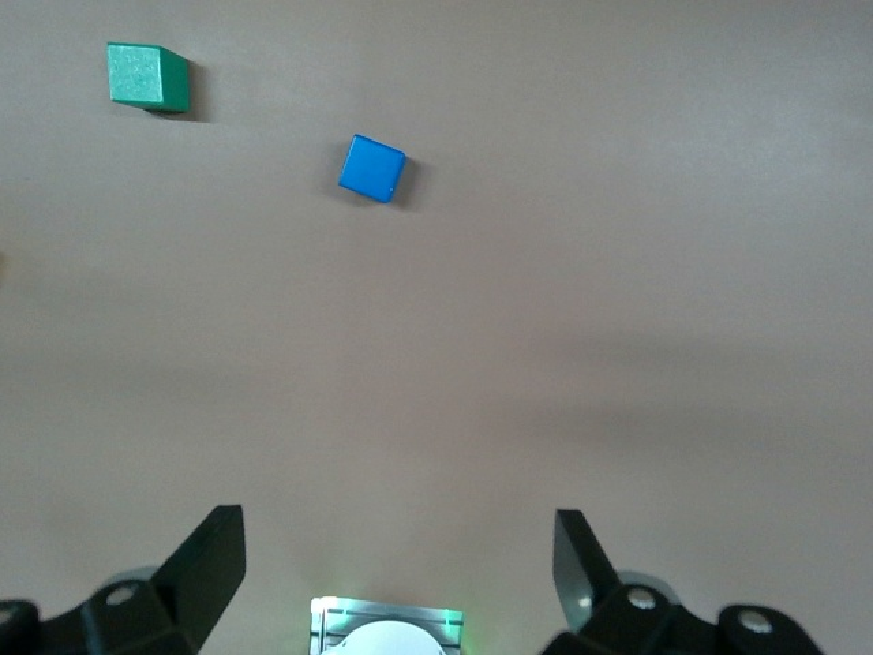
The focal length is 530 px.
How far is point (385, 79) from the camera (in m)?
0.517
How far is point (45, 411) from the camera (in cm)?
61.0
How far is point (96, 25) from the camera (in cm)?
50.7
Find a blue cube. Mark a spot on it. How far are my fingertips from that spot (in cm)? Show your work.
Where the fingertips would meet: pixel (405, 521), depth ≈ 16.4 cm
Blue cube: pixel (374, 164), depth ≈ 49.1 cm
Forward = object depth − fingertip depth = 49.1 − 16.4 = 32.7 cm
Right of the fingertips ≈ -5.0 cm
Down from the fingertips ≈ -21.3 cm
Total distance = √(forward² + right² + down²) = √(32.7² + (-5.0)² + (-21.3)²) = 39.3 cm
